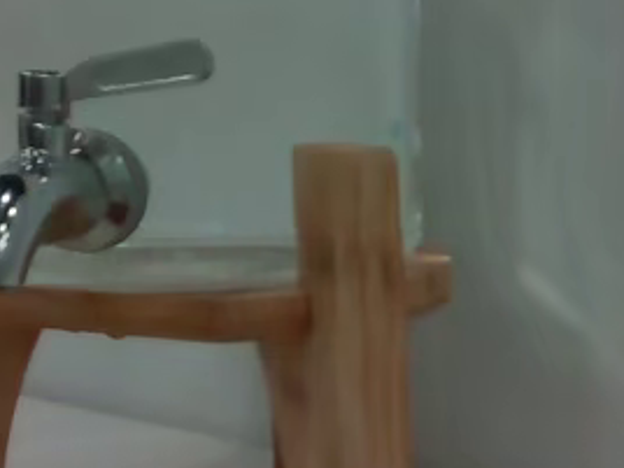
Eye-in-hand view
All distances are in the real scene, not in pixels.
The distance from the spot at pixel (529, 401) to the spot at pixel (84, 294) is 21 centimeters.
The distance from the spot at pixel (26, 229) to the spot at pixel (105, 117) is 5 centimeters.
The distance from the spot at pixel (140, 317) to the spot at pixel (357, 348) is 6 centimeters.
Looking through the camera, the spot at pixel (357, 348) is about 37 centimeters away.
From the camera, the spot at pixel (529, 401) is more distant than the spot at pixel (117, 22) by 16 centimeters.
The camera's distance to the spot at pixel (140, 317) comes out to 39 centimeters.
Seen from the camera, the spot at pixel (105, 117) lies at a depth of 38 centimeters.
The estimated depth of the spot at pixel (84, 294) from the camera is 40 centimeters.
